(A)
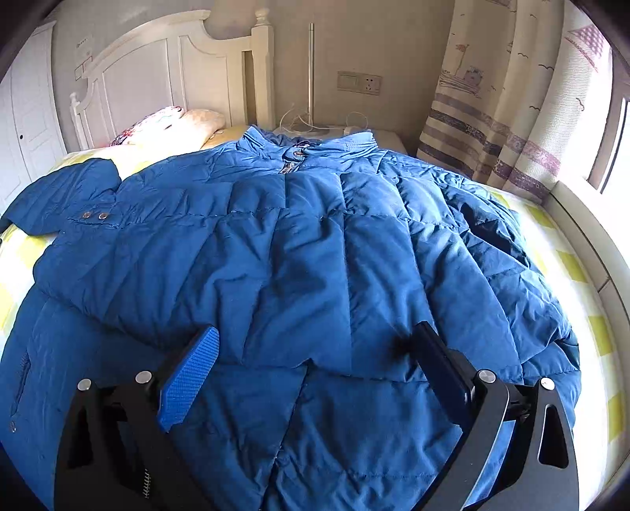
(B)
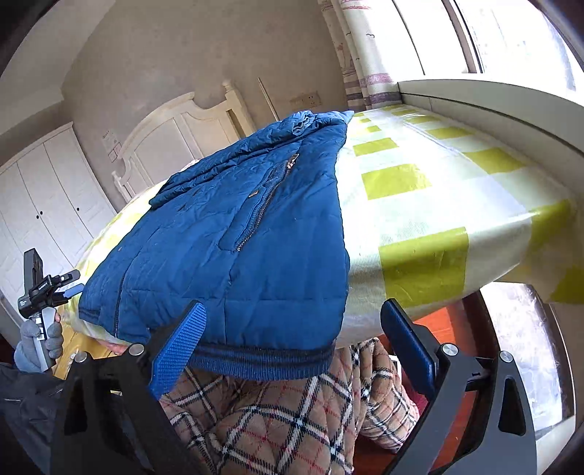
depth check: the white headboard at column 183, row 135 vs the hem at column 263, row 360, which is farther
white headboard
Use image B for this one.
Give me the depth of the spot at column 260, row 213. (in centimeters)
17.6
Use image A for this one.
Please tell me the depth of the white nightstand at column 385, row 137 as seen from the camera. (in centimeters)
82.9
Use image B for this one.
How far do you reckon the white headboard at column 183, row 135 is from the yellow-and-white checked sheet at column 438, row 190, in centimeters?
165.7
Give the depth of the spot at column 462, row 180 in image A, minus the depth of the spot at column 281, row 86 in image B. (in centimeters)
-85.2
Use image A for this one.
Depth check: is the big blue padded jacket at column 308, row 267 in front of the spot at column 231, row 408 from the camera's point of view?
No
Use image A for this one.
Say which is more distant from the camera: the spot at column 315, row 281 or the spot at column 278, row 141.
spot at column 278, row 141
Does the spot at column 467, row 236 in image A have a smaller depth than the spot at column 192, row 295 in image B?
No
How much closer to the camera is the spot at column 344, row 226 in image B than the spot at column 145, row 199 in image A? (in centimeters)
4.4
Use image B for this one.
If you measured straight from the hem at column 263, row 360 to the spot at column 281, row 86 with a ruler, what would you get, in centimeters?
139.7
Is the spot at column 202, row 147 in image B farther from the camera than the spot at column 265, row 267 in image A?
Yes
